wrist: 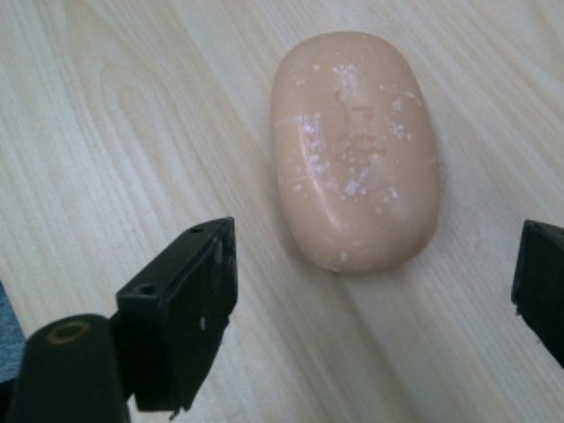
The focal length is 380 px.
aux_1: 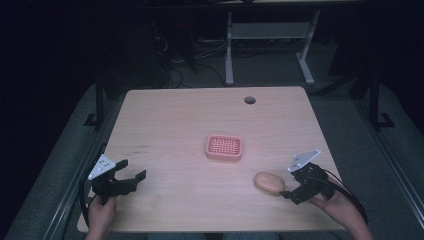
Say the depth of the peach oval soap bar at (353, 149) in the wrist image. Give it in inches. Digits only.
5.1
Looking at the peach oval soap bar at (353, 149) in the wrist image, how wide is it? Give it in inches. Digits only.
2.3
